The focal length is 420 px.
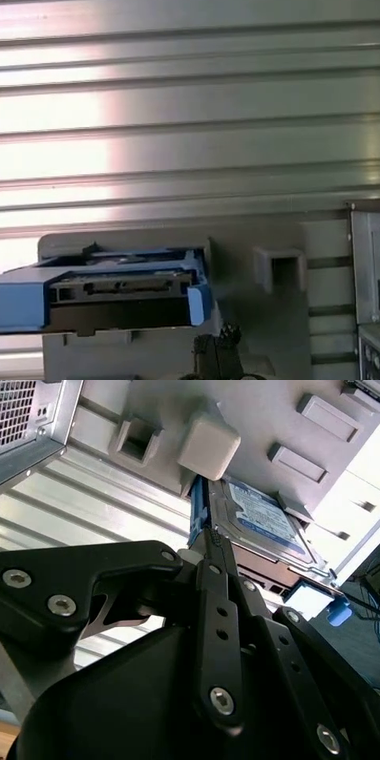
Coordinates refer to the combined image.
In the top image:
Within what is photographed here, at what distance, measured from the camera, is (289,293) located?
0.338 m

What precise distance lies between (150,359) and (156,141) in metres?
0.177

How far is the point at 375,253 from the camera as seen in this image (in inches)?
12.78

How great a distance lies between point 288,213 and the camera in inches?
13.59

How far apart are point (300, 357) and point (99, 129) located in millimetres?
250

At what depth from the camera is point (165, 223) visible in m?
0.345

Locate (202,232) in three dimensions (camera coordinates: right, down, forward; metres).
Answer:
(0.010, 0.035, 0.340)

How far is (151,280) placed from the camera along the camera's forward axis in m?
0.193

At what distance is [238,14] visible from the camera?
34.9 cm

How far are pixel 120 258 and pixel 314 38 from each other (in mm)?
240

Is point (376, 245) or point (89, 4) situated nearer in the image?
point (376, 245)

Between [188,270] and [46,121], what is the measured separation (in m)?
0.205

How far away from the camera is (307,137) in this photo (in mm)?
347

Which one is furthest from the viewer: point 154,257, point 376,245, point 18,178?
point 18,178

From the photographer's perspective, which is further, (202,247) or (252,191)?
(252,191)

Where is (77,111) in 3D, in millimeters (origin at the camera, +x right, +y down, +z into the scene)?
(-95, -66, 348)

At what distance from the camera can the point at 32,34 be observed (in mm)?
350
